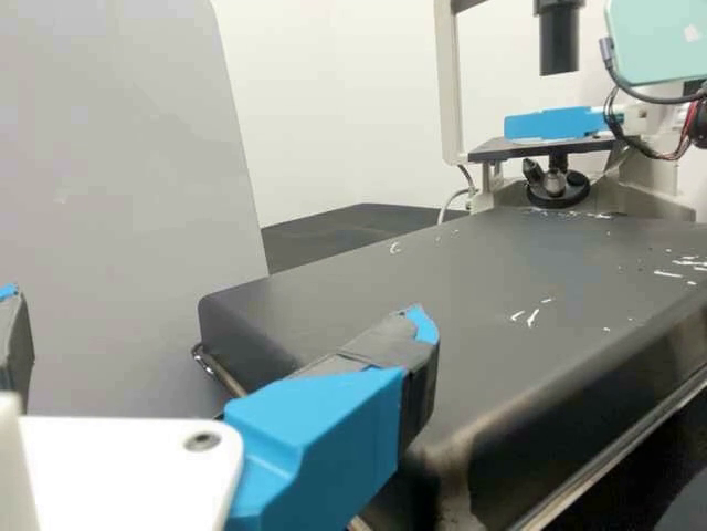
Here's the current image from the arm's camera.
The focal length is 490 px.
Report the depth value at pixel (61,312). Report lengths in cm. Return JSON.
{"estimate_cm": 31.6}
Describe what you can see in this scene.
A blue and white gripper with grey tape on its finger reaches over a dark, padded-looking flat surface scattered with small white scraps. Behind it stands a pale frame holding a dark platform with a blue part on it, and a mint-green object is at the top right. A grey panel is on the left, against a plain whitish wall.
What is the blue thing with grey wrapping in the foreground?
It is a finger of the gripper, wrapped in what looks like grey tape.
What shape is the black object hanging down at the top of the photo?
A cylinder
